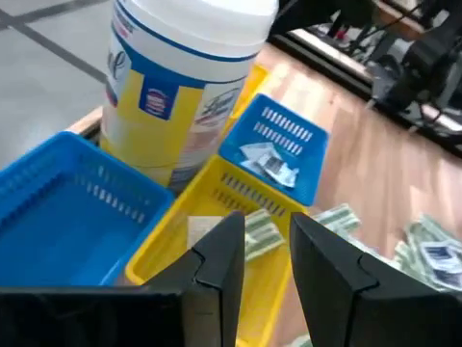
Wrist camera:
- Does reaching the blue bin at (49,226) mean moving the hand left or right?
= left
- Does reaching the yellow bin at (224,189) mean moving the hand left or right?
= left
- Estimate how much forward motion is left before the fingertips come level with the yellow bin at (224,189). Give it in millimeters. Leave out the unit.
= 214
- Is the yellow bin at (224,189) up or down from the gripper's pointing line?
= down
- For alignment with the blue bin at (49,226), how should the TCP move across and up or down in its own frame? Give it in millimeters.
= left: 175; down: 75
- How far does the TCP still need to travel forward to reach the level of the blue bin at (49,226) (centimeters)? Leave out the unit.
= 13.5
